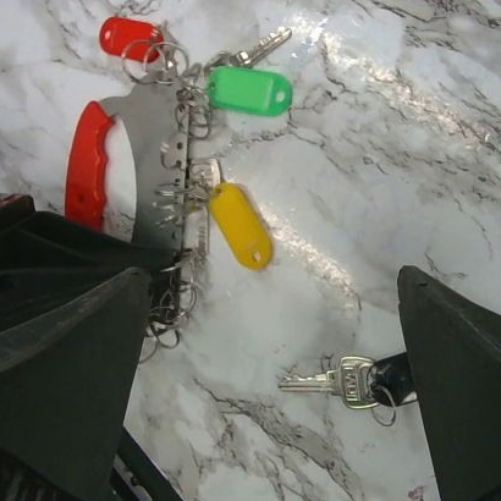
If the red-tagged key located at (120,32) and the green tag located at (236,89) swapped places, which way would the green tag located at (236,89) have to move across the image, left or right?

left

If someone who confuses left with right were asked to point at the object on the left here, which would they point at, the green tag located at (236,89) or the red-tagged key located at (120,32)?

the green tag

